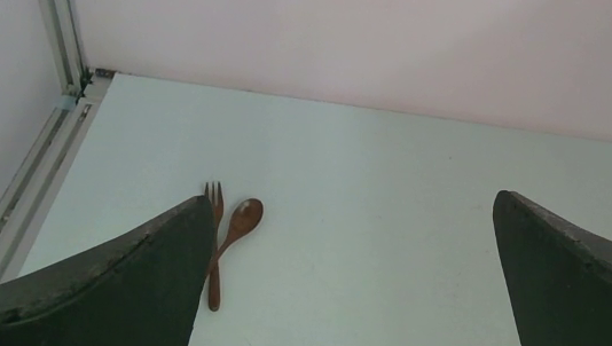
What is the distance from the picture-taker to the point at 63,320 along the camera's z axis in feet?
0.267

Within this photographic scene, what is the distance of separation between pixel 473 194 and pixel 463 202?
0.085ft

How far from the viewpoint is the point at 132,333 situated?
0.345 feet

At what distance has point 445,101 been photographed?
0.758 meters

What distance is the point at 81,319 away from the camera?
0.282 feet

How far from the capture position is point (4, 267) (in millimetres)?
562

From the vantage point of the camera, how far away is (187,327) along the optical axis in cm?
13.8

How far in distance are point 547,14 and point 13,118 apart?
702 millimetres

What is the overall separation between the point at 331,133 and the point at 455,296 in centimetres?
28.7

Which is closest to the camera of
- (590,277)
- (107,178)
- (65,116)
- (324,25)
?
(590,277)

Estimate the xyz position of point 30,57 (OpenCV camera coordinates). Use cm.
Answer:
(-34.6, -14.7, 64.8)

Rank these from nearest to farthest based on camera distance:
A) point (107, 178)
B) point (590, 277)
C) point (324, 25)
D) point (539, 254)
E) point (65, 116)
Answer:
point (590, 277) < point (539, 254) < point (107, 178) < point (324, 25) < point (65, 116)

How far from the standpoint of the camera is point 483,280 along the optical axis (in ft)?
1.939

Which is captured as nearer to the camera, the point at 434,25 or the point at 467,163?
the point at 434,25

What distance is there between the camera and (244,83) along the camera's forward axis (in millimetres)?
756

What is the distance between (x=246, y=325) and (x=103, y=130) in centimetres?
33.1

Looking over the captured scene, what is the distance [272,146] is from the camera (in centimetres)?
68.9

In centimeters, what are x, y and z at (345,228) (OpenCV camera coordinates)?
(5.1, 6.8, 61.5)

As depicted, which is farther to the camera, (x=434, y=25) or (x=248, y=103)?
(x=248, y=103)

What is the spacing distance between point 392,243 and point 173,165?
0.294 metres

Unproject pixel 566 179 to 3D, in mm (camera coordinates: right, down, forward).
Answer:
(403, 10, 724)

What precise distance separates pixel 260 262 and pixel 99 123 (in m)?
0.299

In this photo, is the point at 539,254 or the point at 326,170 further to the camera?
the point at 326,170
